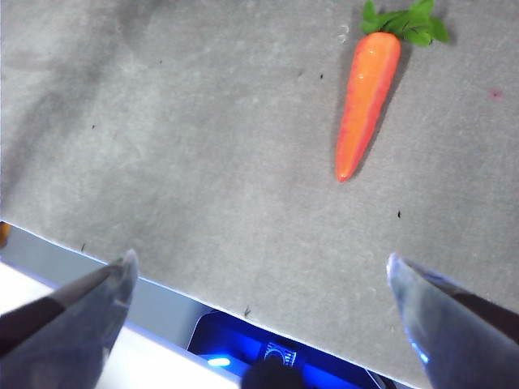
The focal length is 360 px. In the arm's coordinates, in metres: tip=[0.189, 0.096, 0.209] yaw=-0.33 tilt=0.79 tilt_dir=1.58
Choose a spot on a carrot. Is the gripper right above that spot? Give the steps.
Carrot: pixel (377, 52)
Where the gripper would land: (339, 305)
Error right in the image: about 0.052 m
Error up in the image: about 0.211 m
Image right, in the arm's axes = (cos(yaw), sin(yaw)) = (cos(-0.33), sin(-0.33)) = (0.946, -0.324)
Image up, in the arm's axes = (-sin(yaw), cos(yaw)) = (0.324, 0.946)
Move = error right * image right + error up * image up = 0.052 * (0.946, -0.324) + 0.211 * (0.324, 0.946) = (0.118, 0.183) m
Target = tip + move = (0.189, 0.096) + (0.118, 0.183) = (0.307, 0.279) m
Length of the move = sqrt(0.118^2 + 0.183^2) = 0.218 m
Lined up (within 0.02 m)? 0.218 >= 0.02, so no
